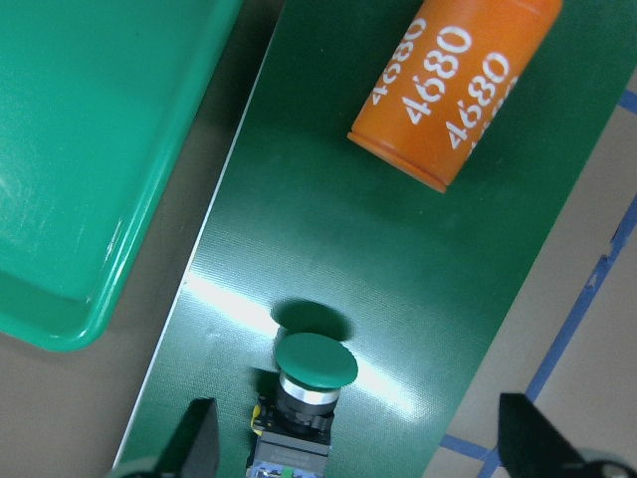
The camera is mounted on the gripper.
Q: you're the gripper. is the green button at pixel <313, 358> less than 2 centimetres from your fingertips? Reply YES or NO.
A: NO
